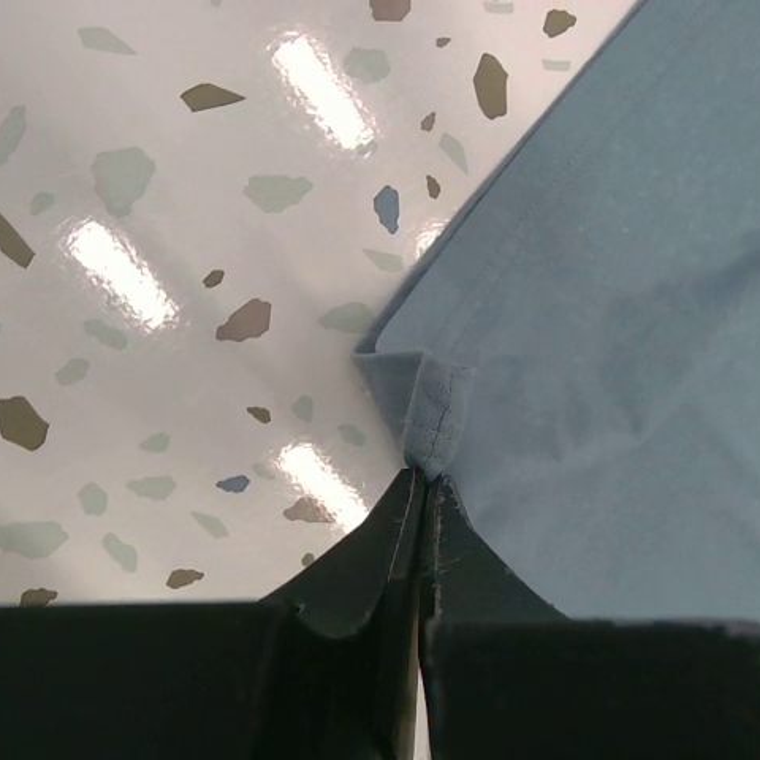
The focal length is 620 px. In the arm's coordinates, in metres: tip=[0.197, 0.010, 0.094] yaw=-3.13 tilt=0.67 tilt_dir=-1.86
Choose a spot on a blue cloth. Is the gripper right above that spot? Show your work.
Blue cloth: pixel (670, 355)
Spot straight below the gripper: (385, 407)
Gap right in the image: about 0.118 m
Gap up in the image: about 0.015 m
Image right, in the arm's axes = (cos(yaw), sin(yaw)) = (cos(-3.13), sin(-3.13)) = (-1.000, -0.012)
Image up, in the arm's axes = (-sin(yaw), cos(yaw)) = (0.012, -1.000)
Move = gap right * image right + gap up * image up = 0.118 * (-1.000, -0.012) + 0.015 * (0.012, -1.000) = (-0.118, -0.016) m
Target = tip + move = (0.197, 0.010) + (-0.118, -0.016) = (0.079, -0.006) m
Length of the move = sqrt((-0.118)^2 + (-0.016)^2) = 0.119 m
Lined up (within 0.02 m)? 0.119 >= 0.02, so no
